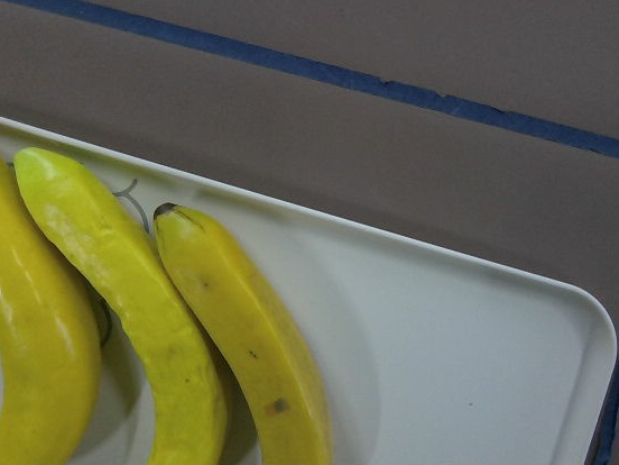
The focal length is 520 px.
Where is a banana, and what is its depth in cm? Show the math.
Pixel: (228, 293)
Edges: (219, 347), (287, 313)
Span in the image = sqrt((287 - 219)^2 + (347 - 313)^2) = 76 px
Real span ≈ 3.7 cm
Depth = focal length * real span / span in the image = 520 * 3.7 / 76 = 25.3 cm
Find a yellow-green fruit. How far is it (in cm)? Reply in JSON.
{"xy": [73, 207], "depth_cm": 24.2}
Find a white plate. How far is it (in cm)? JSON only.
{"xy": [456, 357], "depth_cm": 27.9}
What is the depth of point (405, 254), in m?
0.276
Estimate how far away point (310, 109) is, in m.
0.276
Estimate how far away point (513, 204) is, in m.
0.279
